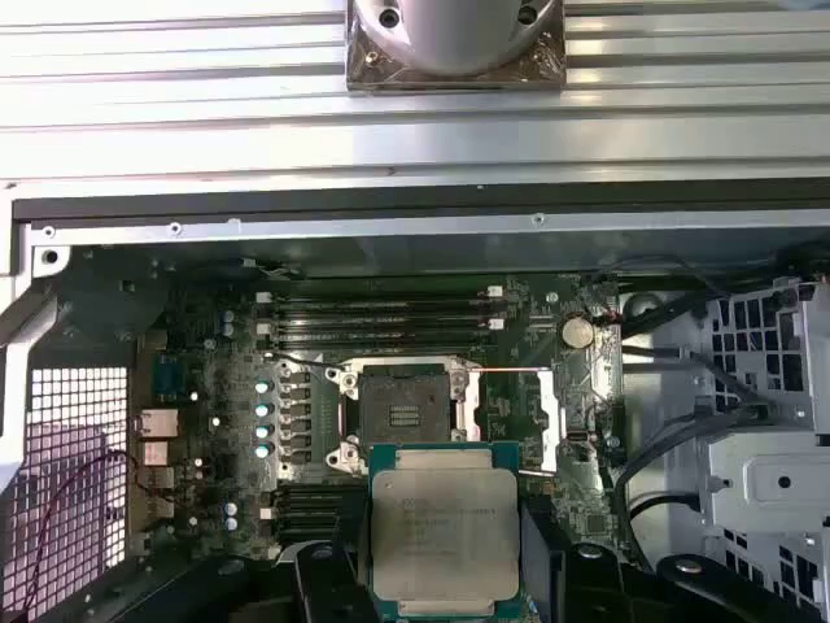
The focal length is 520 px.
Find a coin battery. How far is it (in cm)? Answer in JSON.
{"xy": [577, 332], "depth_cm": 33.2}
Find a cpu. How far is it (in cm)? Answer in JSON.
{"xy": [445, 532], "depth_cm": 15.0}
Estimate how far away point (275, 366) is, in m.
0.340
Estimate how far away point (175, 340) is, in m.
0.338
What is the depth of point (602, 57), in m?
0.373
